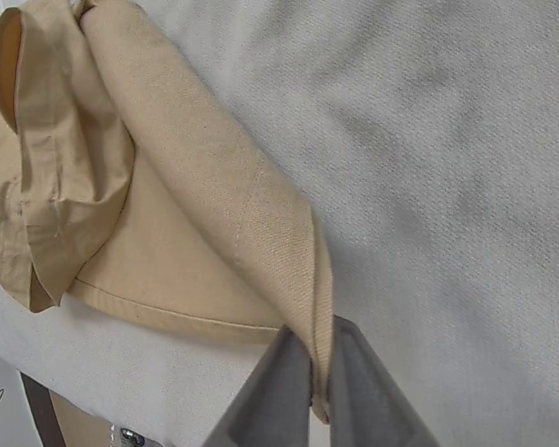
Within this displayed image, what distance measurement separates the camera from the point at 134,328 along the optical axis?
219mm

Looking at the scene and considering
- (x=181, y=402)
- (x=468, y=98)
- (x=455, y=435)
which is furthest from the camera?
(x=181, y=402)

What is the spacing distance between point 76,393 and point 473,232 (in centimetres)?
33.6

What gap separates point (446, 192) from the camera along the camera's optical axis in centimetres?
13.0

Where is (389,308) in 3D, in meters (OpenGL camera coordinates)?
(0.049, -0.040, -0.148)

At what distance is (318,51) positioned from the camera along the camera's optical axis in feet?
0.483

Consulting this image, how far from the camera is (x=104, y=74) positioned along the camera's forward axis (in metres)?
0.166

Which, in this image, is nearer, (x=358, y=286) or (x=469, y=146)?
(x=469, y=146)

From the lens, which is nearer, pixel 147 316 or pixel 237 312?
pixel 237 312

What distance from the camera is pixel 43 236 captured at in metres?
0.181

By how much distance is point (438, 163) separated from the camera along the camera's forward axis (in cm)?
12.9

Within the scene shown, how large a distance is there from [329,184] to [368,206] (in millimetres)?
21

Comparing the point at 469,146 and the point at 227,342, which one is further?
the point at 227,342

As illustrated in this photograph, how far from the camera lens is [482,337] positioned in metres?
0.132

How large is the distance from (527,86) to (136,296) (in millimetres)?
233

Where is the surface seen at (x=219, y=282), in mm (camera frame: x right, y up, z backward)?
(-30, -30, -171)

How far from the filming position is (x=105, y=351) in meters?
0.238

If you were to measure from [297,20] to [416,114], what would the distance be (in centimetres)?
8.0

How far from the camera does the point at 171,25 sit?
0.191m

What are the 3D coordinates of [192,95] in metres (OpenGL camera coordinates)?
(-0.041, 0.058, -0.145)

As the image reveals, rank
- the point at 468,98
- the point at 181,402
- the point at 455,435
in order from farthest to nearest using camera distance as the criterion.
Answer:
the point at 181,402
the point at 455,435
the point at 468,98
